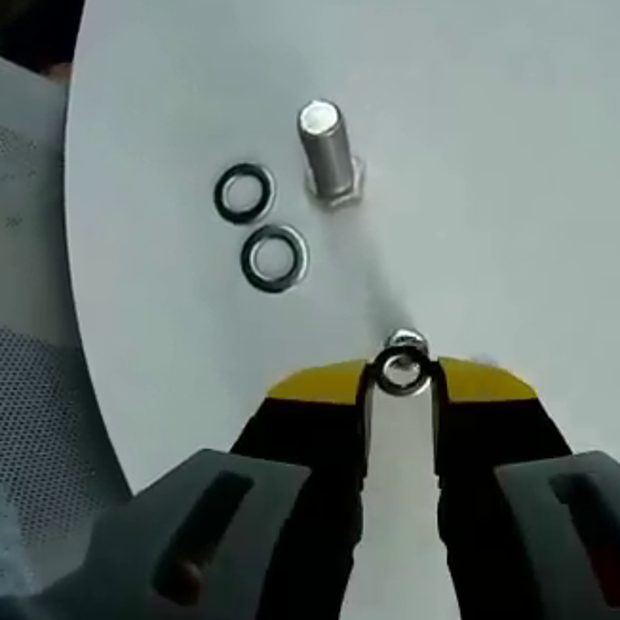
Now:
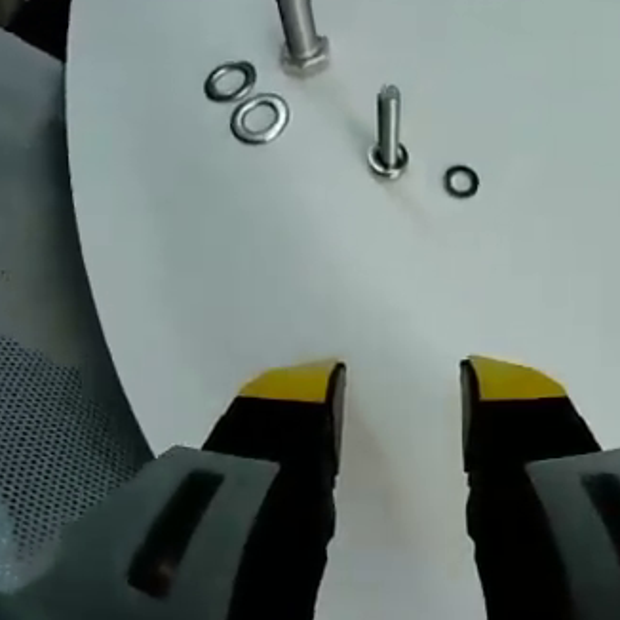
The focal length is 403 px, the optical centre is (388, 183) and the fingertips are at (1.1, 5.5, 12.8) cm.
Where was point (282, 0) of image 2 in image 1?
[311, 144]
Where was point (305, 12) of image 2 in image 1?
[340, 153]
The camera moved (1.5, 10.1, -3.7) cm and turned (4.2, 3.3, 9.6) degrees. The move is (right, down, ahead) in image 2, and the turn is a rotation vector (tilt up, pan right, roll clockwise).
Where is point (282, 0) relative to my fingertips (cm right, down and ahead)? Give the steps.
Same point in image 1: (311, 144)
Lens distortion: too large to triangulate
Depth by eye ~ 19.6 cm
Right of the camera ~ -5.7 cm
Down from the camera ~ -9.9 cm
Offset = (right, down, depth) - fingertips = (-5.7, -9.9, 19.6) - (1.1, 5.5, 12.8) = (-6.8, -15.4, 6.8) cm
Between the fingers? no
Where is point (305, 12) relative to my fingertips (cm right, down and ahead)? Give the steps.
Same point in image 1: (340, 153)
Lens distortion: too large to triangulate
Depth by eye ~ 20.6 cm
Right of the camera ~ -4.6 cm
Down from the camera ~ -9.5 cm
Offset = (right, down, depth) - fingertips = (-4.6, -9.5, 20.6) - (1.1, 5.5, 12.8) = (-5.7, -15.0, 7.8) cm
Between the fingers? no
